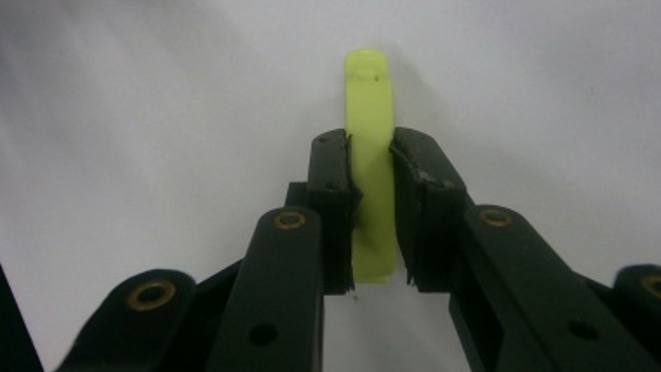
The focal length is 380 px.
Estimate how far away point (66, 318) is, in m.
0.146
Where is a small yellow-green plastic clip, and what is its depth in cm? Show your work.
Pixel: (369, 103)
Endpoints: (367, 49), (374, 282)
Size in pixels = sqrt((374 - 367)^2 + (282 - 49)^2) = 233 px
Physical size: about 6.3 cm
Distance = focal length * physical size / size in pixels = 380 * 6.3 / 233 = 10.3 cm
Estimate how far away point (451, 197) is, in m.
0.074
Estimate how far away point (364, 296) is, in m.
0.117
